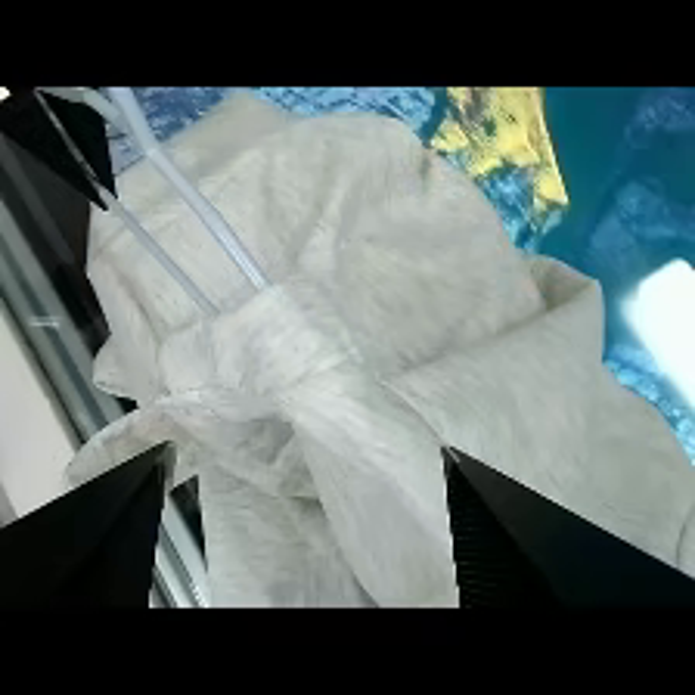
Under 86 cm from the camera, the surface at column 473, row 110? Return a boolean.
True

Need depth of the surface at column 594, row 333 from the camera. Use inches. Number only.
17.3

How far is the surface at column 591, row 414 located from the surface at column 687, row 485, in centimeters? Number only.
7.2

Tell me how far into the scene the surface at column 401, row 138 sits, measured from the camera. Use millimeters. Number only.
489

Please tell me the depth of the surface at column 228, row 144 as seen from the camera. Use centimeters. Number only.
52.6

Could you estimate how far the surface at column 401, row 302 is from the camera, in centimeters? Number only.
46.7

